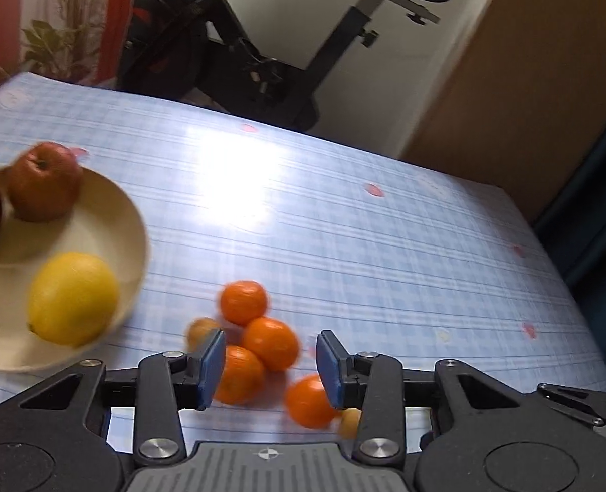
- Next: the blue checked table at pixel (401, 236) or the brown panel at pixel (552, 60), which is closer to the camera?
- The blue checked table
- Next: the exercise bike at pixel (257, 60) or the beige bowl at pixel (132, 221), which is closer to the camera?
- The beige bowl
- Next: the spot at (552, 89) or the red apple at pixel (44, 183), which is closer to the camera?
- The red apple at pixel (44, 183)
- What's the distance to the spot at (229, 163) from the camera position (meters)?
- 0.396 meters
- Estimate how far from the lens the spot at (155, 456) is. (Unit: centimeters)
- 5.4 centimeters
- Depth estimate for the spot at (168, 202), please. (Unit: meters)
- 0.323 meters
